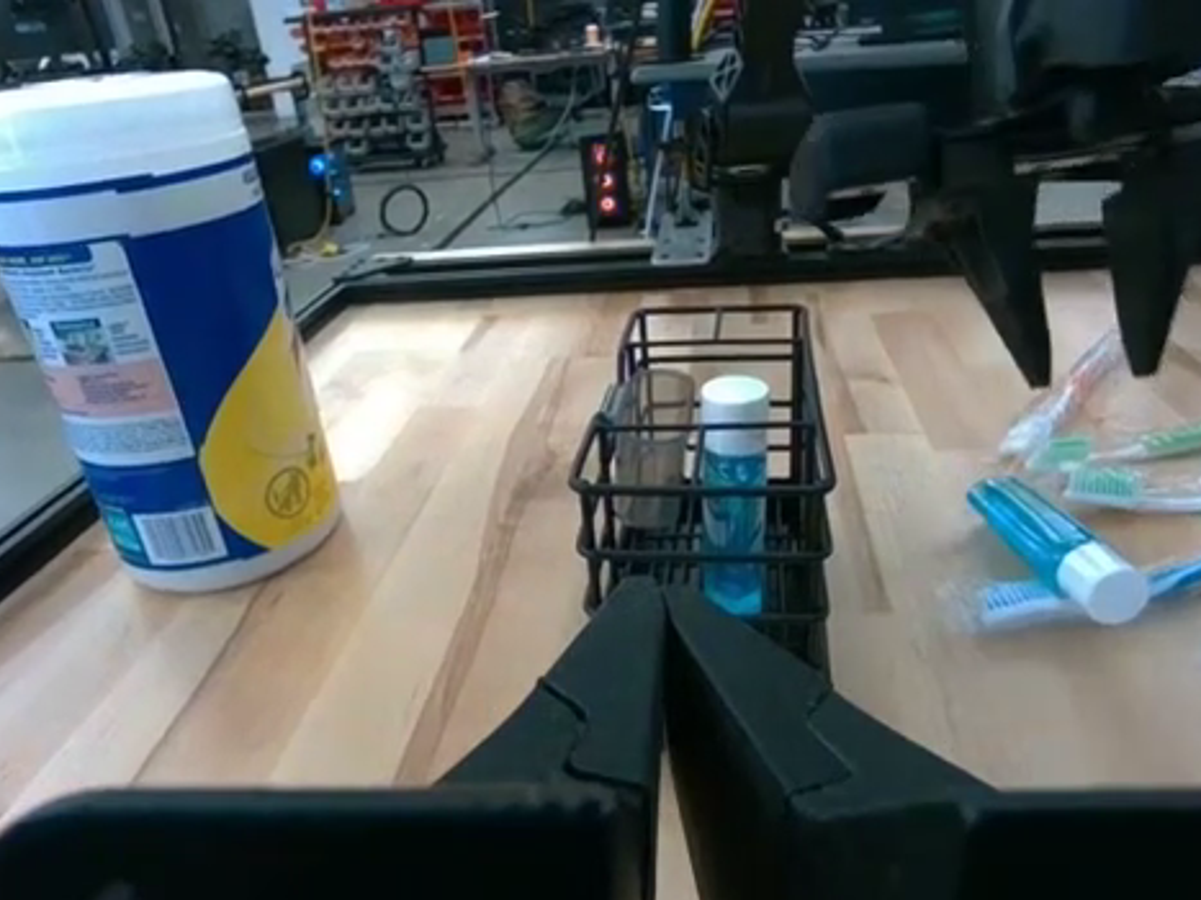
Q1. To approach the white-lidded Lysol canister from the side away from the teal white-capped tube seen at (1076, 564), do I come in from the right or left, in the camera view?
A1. Left.

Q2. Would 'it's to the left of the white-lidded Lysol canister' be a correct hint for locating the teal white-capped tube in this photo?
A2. No.

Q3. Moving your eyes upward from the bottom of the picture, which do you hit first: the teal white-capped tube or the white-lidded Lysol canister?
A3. The teal white-capped tube.

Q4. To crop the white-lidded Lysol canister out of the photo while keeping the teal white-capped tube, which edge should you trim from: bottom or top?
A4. Top.

